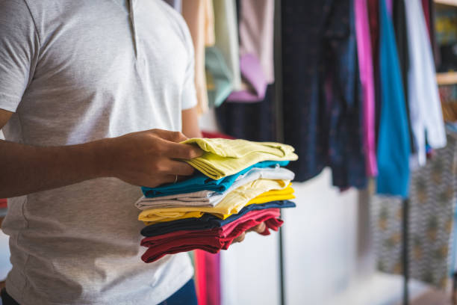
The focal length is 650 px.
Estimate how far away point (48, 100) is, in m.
1.101
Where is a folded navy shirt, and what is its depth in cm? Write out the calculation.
Position in the image: (208, 220)
Opposite edges: (141, 233), (293, 203)
Span in the image = √((293 - 141)² + (233 - 203)²) = 155 px
Actual span ≈ 28.0 cm
Distance from the camera = focal length · actual span / span in the image = 650 · 28.0 / 155 = 117.4 cm
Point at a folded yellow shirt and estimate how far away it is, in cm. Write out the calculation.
Position in the image: (223, 205)
Opposite edges: (138, 219), (289, 183)
Span in the image = √((289 - 138)² + (219 - 183)²) = 155 px
Actual span ≈ 27.8 cm
Distance from the camera = focal length · actual span / span in the image = 650 · 27.8 / 155 = 116.6 cm
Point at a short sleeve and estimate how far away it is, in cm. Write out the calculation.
Position in the image: (189, 72)
Opposite edges: (183, 20), (189, 108)
Span in the image = √((189 - 183)² + (108 - 20)²) = 88 px
Actual span ≈ 18.4 cm
Distance from the camera = focal length · actual span / span in the image = 650 · 18.4 / 88 = 135.9 cm
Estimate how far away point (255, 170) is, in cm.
120.7
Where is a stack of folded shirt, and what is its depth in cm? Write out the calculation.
Position in the image: (218, 198)
Opposite edges: (142, 240), (296, 155)
Span in the image = √((296 - 142)² + (240 - 155)²) = 176 px
Actual span ≈ 31.5 cm
Distance from the camera = focal length · actual span / span in the image = 650 · 31.5 / 176 = 116.3 cm
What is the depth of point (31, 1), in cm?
106.7
